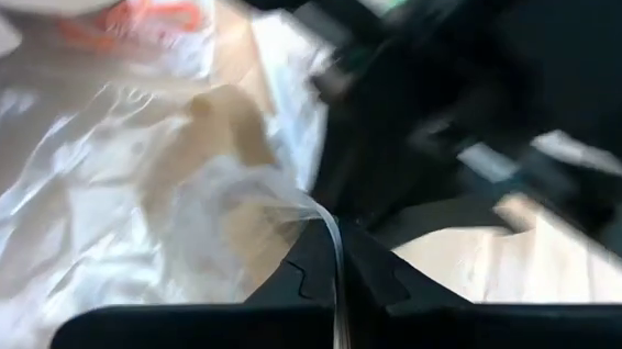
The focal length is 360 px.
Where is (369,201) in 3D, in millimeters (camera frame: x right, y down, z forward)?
(19, 9, 119)

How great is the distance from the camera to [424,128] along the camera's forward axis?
10.1cm

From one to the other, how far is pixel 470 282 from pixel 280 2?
195 mm

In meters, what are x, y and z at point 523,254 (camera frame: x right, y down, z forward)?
(0.143, 0.054, 0.242)

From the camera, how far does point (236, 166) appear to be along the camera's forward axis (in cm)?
16.6

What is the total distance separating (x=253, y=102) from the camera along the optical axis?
0.630 ft

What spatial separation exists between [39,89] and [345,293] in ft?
0.50

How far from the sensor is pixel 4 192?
12.7 cm

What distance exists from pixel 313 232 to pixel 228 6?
174mm

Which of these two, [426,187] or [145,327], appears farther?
[426,187]

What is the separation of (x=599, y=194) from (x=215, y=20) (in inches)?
7.72

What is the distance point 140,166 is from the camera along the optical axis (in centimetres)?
15.3

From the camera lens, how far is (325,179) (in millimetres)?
120

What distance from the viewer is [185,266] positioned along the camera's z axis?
14.2 cm

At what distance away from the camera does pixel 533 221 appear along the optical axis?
260mm

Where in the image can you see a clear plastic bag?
[113,200]

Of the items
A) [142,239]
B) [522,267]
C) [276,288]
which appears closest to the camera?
[276,288]

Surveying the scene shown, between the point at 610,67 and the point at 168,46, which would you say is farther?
the point at 168,46
